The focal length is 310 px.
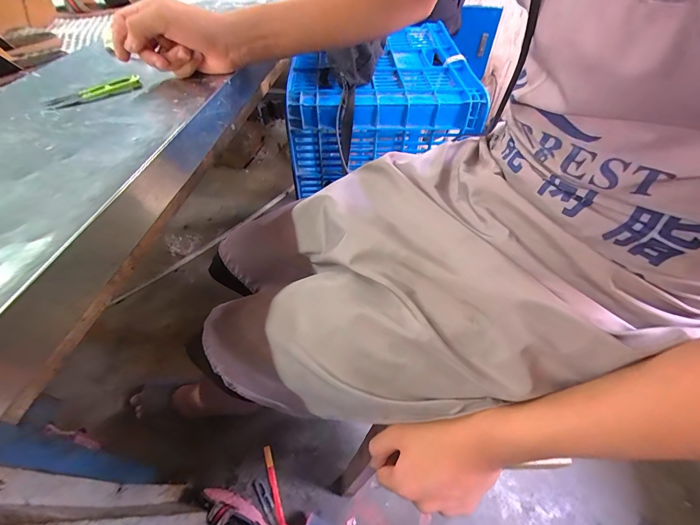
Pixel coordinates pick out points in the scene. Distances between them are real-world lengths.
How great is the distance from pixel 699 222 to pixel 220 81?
1.612 ft

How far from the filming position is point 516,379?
26.6 cm

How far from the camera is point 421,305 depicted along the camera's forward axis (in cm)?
30.3

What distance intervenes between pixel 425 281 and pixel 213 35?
38.2 centimetres

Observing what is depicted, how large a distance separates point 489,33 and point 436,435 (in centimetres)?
170.6

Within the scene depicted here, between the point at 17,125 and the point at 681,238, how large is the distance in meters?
0.597

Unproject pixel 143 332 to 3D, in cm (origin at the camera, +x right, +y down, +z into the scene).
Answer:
(-63.9, 21.7, 97.2)

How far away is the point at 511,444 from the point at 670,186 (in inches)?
9.23

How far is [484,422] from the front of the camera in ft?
0.948

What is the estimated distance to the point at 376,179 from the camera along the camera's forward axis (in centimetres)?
43.4

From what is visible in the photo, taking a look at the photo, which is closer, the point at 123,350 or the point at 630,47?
the point at 630,47

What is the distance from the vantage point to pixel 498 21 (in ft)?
4.519

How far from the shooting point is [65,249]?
21.7 centimetres

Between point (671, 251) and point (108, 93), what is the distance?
22.71 inches

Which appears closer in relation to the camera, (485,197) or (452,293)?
(452,293)

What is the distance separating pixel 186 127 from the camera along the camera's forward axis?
1.077 ft

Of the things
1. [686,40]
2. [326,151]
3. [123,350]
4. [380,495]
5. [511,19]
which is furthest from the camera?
[511,19]

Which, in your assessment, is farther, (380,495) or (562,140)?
(380,495)

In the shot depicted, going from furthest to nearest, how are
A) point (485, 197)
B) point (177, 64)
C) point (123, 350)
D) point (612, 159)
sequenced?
point (123, 350) → point (177, 64) → point (485, 197) → point (612, 159)

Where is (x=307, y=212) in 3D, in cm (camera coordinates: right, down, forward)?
(-5.6, -6.6, 41.6)

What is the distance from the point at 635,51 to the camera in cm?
14.9

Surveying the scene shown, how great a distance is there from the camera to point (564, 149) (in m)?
0.260

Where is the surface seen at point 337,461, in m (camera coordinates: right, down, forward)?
(-0.031, 0.495, 0.782)
